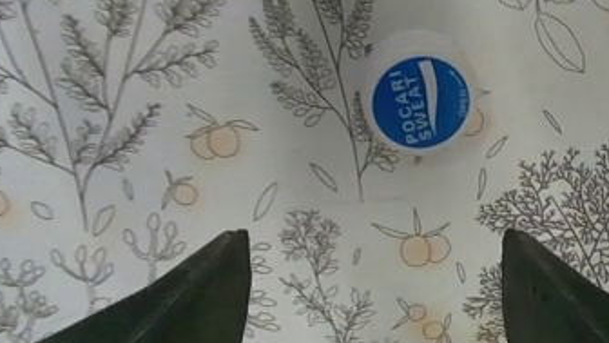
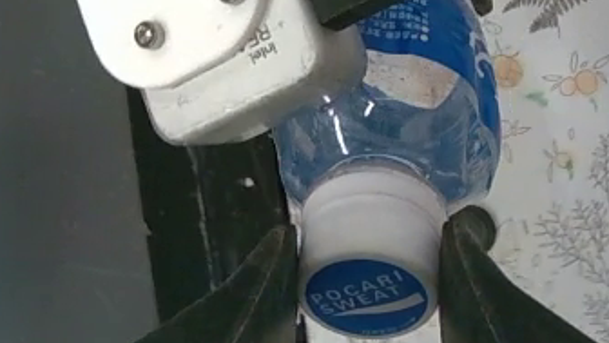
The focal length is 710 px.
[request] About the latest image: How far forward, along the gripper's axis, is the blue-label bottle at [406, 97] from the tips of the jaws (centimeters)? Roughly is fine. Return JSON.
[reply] {"estimate_cm": 3}
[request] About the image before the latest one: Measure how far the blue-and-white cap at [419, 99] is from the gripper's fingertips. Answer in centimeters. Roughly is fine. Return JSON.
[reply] {"estimate_cm": 5}
